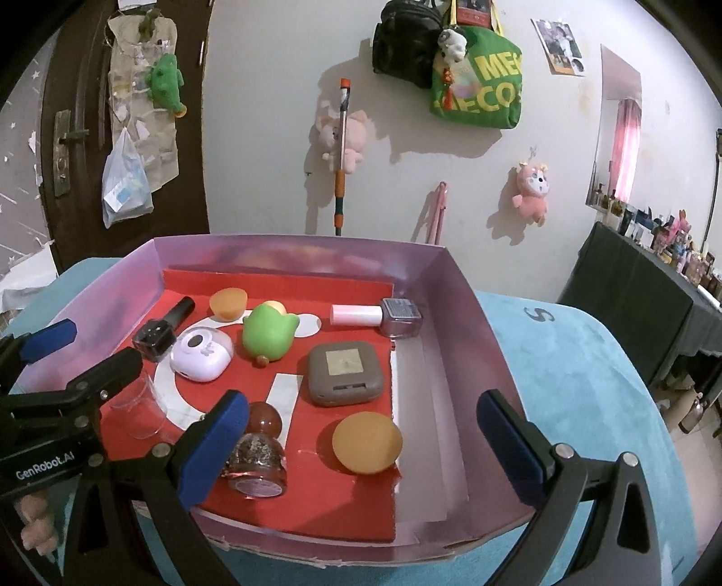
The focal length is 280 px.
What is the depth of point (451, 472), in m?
0.14
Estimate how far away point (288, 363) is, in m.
0.20
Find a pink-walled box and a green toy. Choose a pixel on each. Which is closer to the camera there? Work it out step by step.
Pink-walled box: pixel (455, 497), depth ~ 12.5 cm
Green toy: pixel (266, 338), depth ~ 18.8 cm
Depths: 12.5 < 18.8
Closer: pink-walled box
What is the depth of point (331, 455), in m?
0.14
